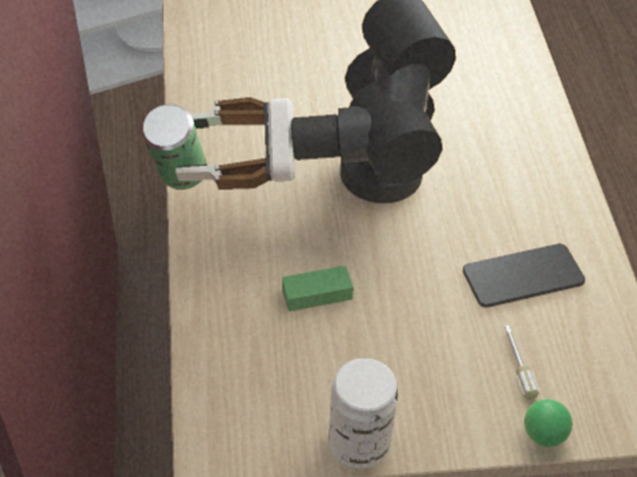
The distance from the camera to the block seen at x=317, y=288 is 1.4 metres.
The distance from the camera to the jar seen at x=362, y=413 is 1.2 metres.
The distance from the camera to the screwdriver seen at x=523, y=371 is 1.4 metres.
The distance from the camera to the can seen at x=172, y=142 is 1.4 metres.
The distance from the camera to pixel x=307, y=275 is 1.4 metres.
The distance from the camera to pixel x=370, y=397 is 1.2 metres.
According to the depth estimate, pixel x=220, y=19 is 1.8 metres from the camera.
